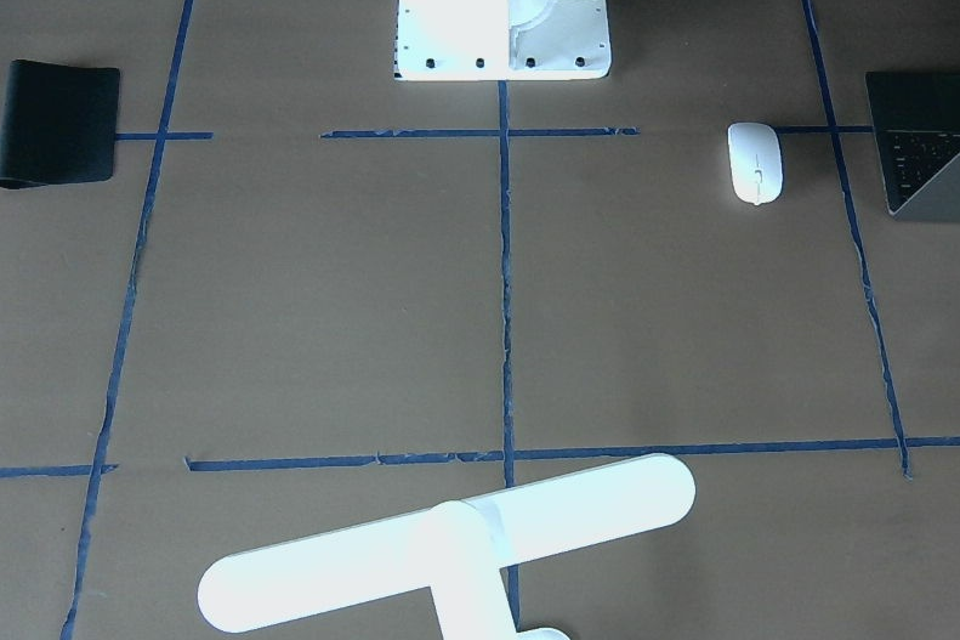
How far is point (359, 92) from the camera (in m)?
1.014
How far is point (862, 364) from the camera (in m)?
0.890
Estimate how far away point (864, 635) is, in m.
0.780
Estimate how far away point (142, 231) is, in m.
0.923
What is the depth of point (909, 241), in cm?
96.4
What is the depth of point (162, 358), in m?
0.859
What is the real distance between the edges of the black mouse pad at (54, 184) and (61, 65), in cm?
15.9
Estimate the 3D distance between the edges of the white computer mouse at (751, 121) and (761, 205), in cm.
10.9
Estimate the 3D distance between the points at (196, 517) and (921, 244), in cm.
82.8
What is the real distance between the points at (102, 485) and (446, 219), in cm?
44.1
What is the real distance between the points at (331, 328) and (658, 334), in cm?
34.6
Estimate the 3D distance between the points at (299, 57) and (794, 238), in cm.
63.5
